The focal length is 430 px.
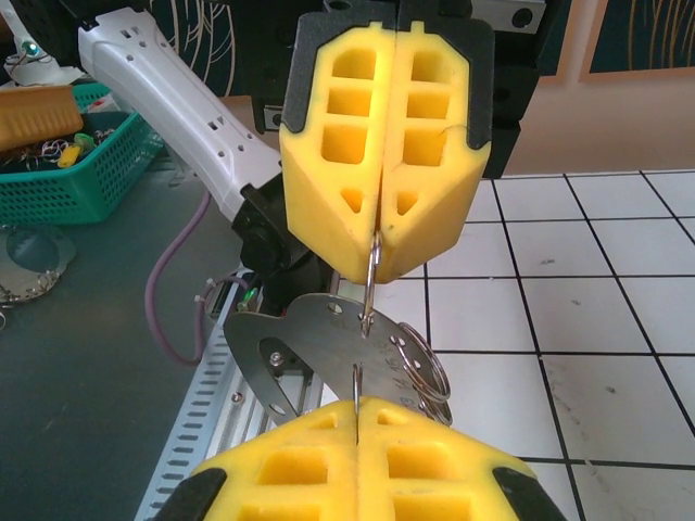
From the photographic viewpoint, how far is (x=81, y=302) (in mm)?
518

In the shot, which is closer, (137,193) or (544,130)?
(544,130)

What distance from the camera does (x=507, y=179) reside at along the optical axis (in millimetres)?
611

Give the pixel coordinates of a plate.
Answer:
(288, 350)

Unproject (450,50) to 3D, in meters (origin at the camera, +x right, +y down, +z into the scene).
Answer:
(0.027, -0.056, 0.110)

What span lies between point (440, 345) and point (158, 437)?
0.27m

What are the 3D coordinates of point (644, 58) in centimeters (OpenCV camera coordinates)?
(39.3, -27.4, 56.2)

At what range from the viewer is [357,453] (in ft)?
0.22

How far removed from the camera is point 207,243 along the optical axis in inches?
22.77

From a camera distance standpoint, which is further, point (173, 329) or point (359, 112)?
point (173, 329)

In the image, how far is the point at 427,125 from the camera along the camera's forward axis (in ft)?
0.34

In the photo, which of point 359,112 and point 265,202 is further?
point 265,202

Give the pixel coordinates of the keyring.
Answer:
[370, 291]

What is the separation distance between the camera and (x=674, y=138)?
24.32 inches

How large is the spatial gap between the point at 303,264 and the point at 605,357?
289mm

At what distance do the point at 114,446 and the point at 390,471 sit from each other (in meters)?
0.40

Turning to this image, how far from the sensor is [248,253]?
0.39m

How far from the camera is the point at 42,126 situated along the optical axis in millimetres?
604

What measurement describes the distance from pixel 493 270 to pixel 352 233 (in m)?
0.42
